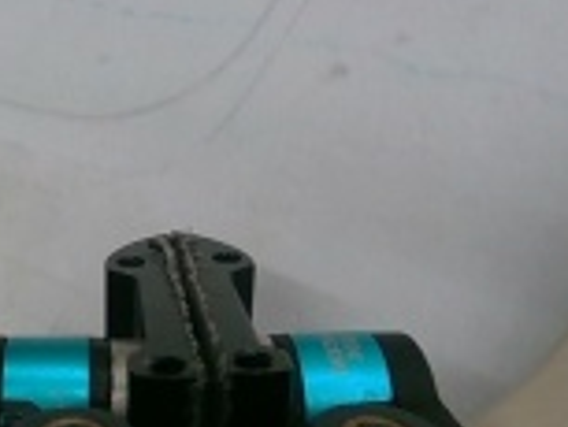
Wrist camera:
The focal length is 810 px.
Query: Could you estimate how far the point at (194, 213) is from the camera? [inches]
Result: 4.8 in.
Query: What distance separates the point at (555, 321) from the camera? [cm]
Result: 10.7 cm.
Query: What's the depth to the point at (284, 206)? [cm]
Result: 12.1 cm.
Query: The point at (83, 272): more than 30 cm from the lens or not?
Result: No.
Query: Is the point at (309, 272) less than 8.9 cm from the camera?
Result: No.
